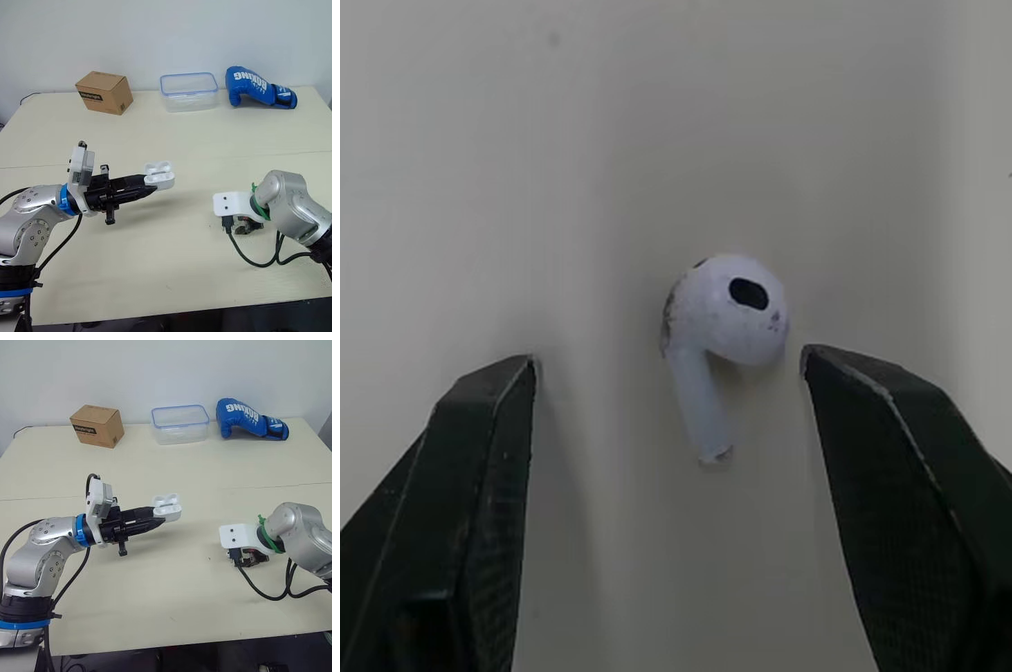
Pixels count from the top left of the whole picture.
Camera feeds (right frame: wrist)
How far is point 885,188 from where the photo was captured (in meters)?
0.106

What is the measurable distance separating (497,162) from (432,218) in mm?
12

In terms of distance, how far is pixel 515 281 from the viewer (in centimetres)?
10.1

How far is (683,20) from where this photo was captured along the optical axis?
0.099 meters

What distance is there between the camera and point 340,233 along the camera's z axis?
3.83 inches

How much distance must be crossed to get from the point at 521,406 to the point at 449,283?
22 millimetres

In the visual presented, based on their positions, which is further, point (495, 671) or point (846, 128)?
point (846, 128)

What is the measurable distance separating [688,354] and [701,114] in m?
0.034

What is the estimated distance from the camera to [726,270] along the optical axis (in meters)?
0.100

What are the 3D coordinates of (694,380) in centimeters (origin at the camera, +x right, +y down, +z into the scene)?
(0.2, 0.6, 10.1)

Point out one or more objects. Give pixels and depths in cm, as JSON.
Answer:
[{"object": "earbud", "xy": [723, 341], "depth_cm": 9.9}]

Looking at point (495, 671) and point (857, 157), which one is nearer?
point (495, 671)

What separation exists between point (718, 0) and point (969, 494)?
73 mm

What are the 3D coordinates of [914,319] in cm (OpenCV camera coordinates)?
(3.5, -0.3, 10.9)

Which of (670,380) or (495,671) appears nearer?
(495,671)

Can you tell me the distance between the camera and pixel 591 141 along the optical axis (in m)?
0.099

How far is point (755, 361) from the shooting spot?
10.1cm

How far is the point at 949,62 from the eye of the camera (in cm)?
10.5
